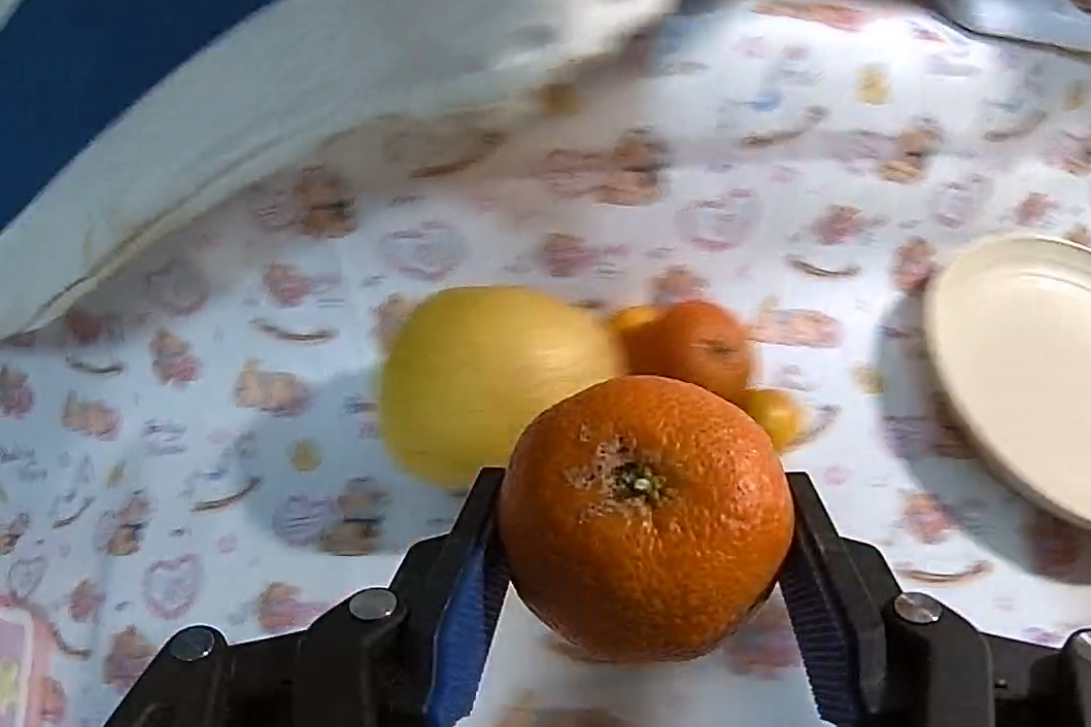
(1) With respect to the cloth near (846, 169), where is the round orange near (647, 515) in depth from the camera: farther or closer?
(A) closer (B) farther
Solution: A
(2) For the cloth near (846, 169) to end up at the round orange near (647, 515), does it shift right or left?
(A) left (B) right
Solution: A
(3) quick one: in the image, would the round orange near (647, 515) go down or up to get to the cloth near (846, 169)?
(A) down (B) up
Solution: B
(4) Hey, quick question: would the round orange near (647, 515) be too wide for the gripper if the fingers open to 20 mm?
(A) Yes (B) No
Solution: A
